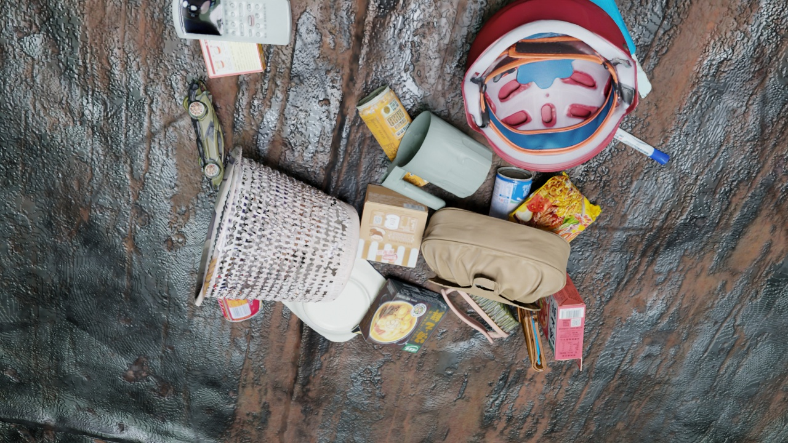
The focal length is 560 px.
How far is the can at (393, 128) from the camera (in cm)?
80.8
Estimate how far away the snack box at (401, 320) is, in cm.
93.4
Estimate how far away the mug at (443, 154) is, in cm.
76.7
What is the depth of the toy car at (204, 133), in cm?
80.4
